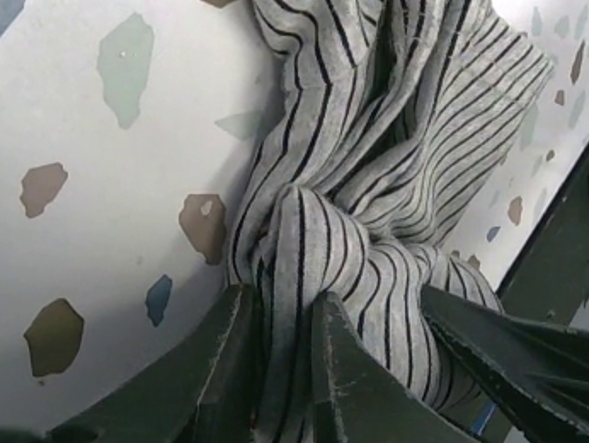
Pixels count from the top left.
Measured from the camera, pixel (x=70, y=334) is 13 cm away.
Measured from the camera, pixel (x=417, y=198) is 17 cm away.
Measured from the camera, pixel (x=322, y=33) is 14 cm away.
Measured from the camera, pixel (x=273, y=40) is 14 cm away.
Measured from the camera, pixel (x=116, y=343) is 14 cm away.
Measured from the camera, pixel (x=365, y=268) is 15 cm away.
